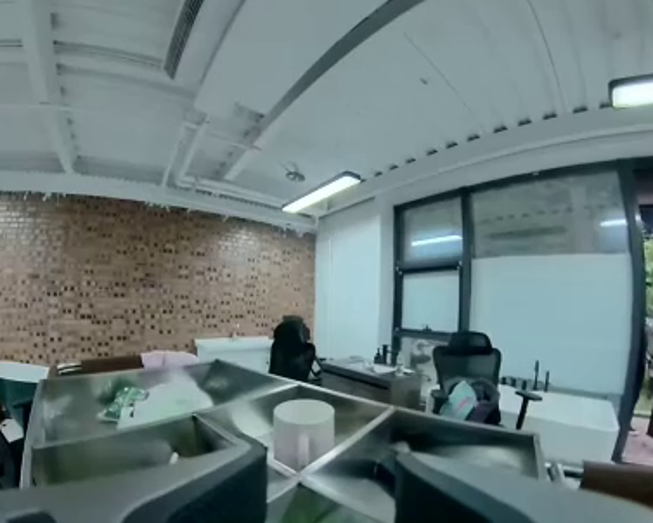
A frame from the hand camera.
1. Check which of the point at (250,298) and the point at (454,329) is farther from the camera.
the point at (250,298)
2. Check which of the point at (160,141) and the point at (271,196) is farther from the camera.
the point at (271,196)
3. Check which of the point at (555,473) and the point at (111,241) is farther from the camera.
the point at (111,241)
